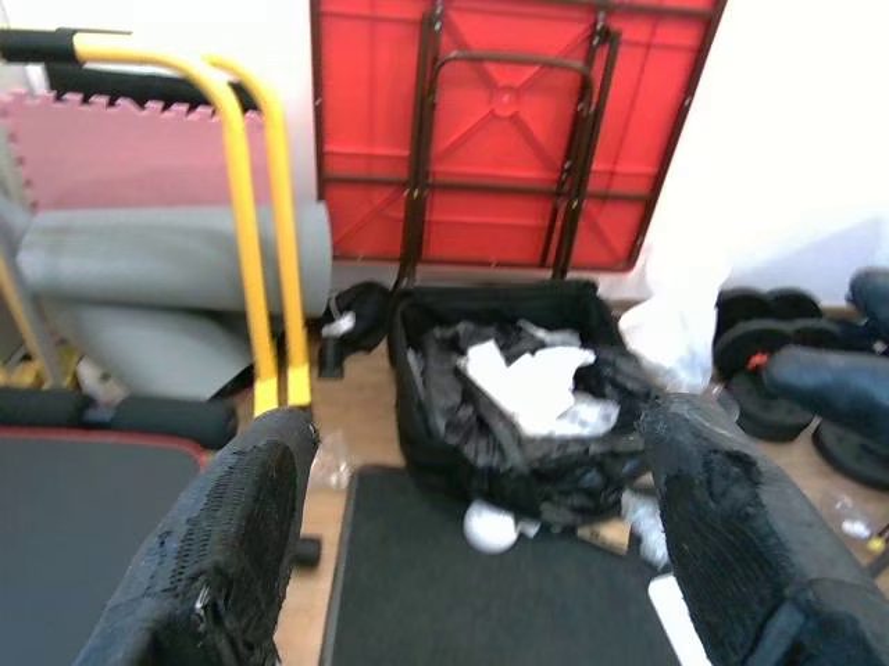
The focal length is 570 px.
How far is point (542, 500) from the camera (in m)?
1.066
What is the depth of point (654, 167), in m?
1.405
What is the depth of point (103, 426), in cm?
62.6
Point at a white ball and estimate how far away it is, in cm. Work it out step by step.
Position in the image: (491, 523)
Endpoints: (464, 519), (515, 540)
Size in the image = √((515 − 464)² + (540 − 519)²) = 55 px
Physical size ≈ 10.2 cm
Distance = focal length × physical size / size in the image = 570 × 10.2 / 55 = 105.7 cm
